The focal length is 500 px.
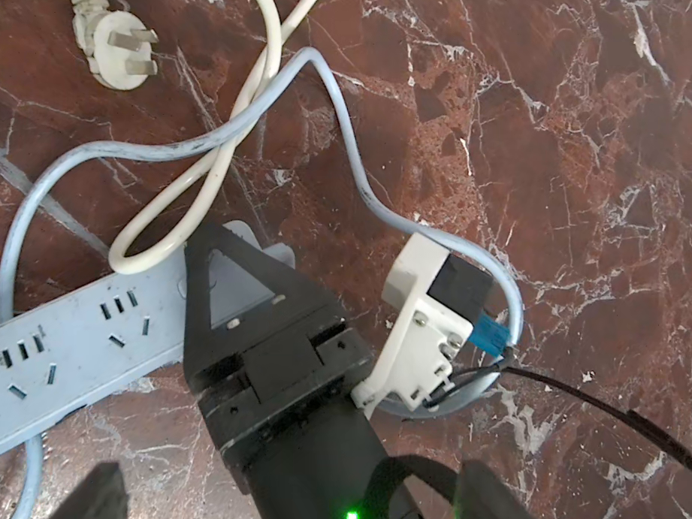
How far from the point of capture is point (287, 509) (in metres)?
0.194

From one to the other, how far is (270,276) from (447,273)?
0.084m

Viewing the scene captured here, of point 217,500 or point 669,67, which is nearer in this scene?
point 217,500

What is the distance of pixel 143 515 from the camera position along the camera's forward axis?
0.279m

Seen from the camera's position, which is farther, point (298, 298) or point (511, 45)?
point (511, 45)

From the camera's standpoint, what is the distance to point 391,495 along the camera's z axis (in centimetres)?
19.6

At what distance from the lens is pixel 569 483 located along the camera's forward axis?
47.0 centimetres

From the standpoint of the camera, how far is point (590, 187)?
1.520ft

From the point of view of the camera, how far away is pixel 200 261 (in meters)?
0.233

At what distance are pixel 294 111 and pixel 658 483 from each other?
0.491 m

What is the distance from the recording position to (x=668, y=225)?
1.743 ft

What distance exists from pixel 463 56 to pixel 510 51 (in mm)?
51

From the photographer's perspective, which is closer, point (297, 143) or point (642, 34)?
point (297, 143)

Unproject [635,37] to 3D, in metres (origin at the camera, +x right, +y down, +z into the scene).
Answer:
(0.266, -0.196, 0.485)

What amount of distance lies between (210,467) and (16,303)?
138 mm

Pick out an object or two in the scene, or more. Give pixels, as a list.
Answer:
- pale blue cord (46, 181)
- cream cord (274, 11)

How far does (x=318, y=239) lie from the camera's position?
0.323m

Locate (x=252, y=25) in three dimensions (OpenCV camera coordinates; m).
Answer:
(-0.057, -0.132, 0.287)
